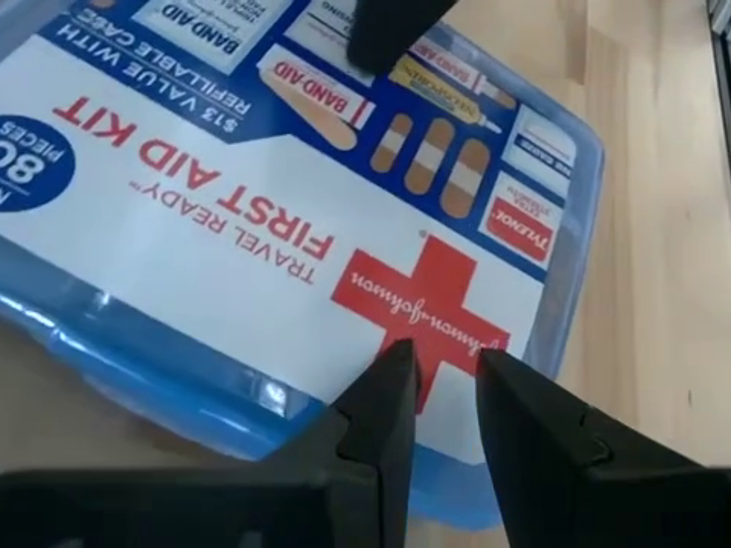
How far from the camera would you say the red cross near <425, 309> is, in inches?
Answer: 5
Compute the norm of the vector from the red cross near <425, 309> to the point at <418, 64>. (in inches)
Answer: 3
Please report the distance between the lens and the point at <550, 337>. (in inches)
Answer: 5
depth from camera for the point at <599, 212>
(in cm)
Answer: 16
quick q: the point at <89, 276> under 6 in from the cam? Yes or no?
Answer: Yes.
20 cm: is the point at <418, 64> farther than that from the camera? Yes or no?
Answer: No.
